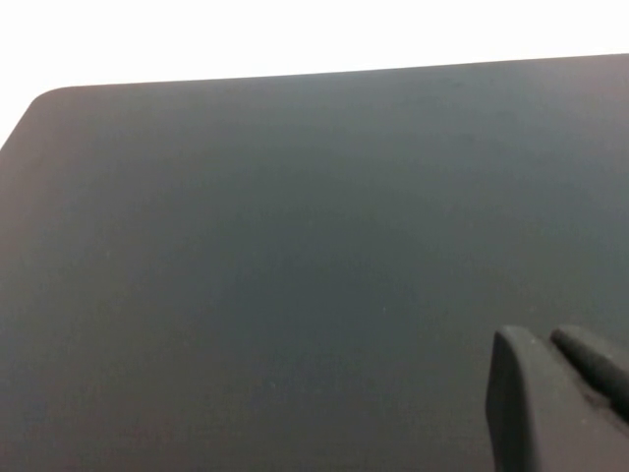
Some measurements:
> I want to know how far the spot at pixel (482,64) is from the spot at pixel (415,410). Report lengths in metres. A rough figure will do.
0.38 m
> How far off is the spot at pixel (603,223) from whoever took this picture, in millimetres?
344 mm
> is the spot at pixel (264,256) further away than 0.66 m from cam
no
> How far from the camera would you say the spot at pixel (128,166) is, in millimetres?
481 mm
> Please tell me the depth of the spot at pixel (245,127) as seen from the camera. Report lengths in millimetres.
506 mm
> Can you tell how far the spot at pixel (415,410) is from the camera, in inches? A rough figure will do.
10 in
